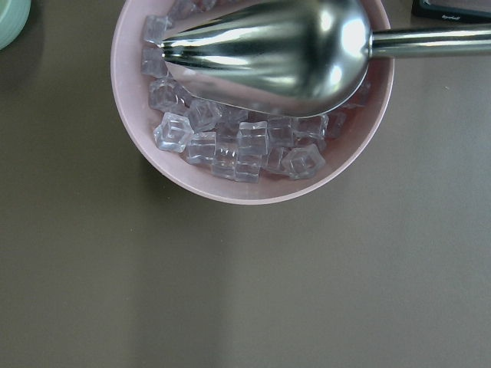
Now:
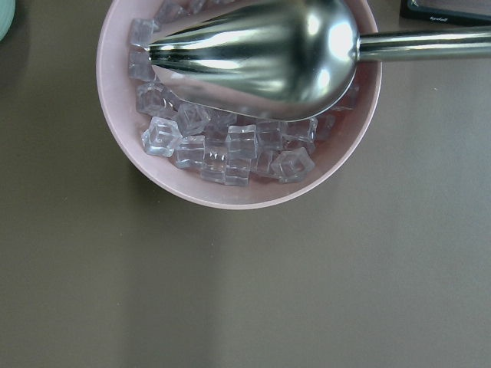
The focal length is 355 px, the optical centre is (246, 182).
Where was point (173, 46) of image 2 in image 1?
[186, 42]
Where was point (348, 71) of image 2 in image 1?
[361, 68]
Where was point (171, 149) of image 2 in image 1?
[182, 145]
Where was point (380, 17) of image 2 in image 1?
[393, 15]
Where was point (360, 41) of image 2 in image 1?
[372, 37]
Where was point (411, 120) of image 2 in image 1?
[422, 119]
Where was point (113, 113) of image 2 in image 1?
[127, 109]
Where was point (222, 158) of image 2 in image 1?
[233, 154]
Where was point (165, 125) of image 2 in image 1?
[177, 121]
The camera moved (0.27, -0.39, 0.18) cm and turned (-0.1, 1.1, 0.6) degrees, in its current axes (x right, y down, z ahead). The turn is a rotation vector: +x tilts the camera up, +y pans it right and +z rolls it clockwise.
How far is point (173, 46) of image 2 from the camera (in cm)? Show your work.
Same point in image 1: (186, 42)
Lens distortion: small
Corrected for the turn = (186, 42) rotated by (0.1, -1.1, -0.6) degrees = (177, 41)
Parallax in y = 41 - 46 = -5 px, too small to triangulate
Depth by eye ≈ 25.3 cm
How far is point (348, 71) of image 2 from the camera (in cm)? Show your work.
Same point in image 1: (361, 68)
Lens distortion: small
Corrected for the turn = (361, 68) rotated by (0.1, -1.1, -0.6) degrees = (352, 67)
Parallax in x = 352 - 348 = 4 px, too small to triangulate
Depth by eye ≈ 23.4 cm
